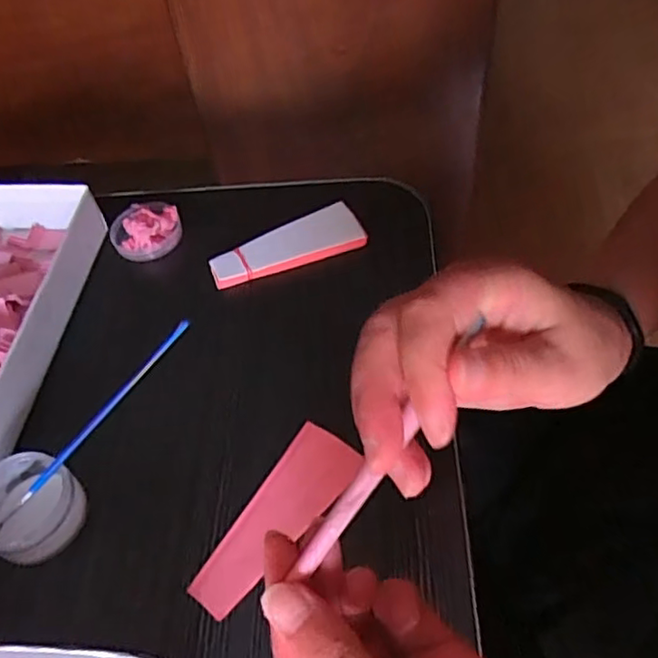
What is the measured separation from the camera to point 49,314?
15.62 inches

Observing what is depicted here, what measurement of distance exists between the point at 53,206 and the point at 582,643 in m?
0.44

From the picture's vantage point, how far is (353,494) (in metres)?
0.22

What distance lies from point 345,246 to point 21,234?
0.26 metres

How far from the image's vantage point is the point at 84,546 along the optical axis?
0.33 m

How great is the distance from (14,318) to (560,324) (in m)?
0.34

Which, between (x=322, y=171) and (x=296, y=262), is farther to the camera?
(x=322, y=171)

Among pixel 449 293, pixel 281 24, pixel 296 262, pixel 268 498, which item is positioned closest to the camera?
pixel 449 293

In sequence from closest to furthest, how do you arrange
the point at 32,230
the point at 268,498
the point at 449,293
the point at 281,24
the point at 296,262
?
the point at 449,293 → the point at 268,498 → the point at 296,262 → the point at 32,230 → the point at 281,24

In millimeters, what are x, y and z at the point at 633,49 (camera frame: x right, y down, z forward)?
(873, -808, 1775)

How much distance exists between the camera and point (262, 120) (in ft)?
2.45

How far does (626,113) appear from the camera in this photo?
1.80 m

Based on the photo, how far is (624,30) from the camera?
1.74 metres

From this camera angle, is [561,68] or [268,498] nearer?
[268,498]

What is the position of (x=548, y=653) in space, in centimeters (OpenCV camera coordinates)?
(10.6, 15.7, 30.8)

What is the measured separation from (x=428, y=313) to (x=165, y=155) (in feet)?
2.36

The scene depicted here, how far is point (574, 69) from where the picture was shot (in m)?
1.61

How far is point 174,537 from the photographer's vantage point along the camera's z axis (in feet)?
1.14

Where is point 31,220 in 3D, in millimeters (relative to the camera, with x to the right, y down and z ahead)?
(-236, -86, 472)

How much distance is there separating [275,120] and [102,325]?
42.1 centimetres

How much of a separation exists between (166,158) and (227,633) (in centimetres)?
69.9

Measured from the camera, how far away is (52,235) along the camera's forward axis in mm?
474

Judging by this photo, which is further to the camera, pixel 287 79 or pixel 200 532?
pixel 287 79
